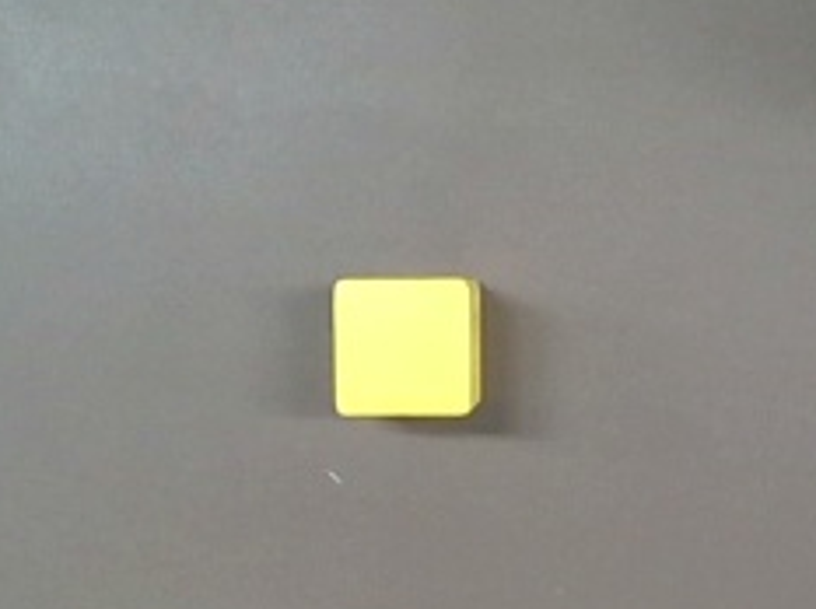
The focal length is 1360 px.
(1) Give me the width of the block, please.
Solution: 5.4 cm.
